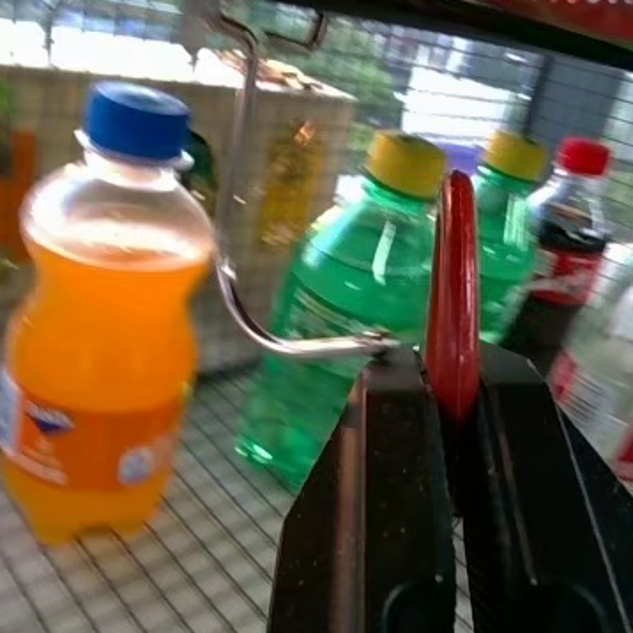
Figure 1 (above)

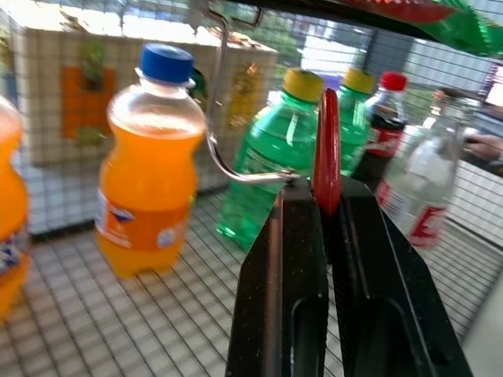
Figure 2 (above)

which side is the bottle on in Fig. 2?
left

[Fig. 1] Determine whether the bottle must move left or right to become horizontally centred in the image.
right

